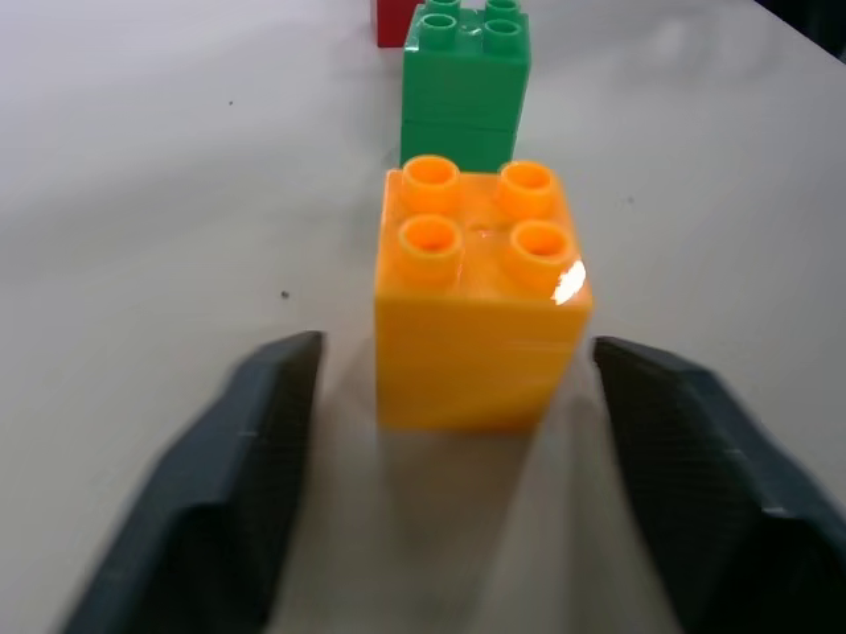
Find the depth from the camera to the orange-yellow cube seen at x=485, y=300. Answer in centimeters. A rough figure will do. Approximately 8 cm
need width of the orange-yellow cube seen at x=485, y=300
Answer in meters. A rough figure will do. Approximately 0.03 m
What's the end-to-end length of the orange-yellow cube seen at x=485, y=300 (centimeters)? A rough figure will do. Approximately 5 cm
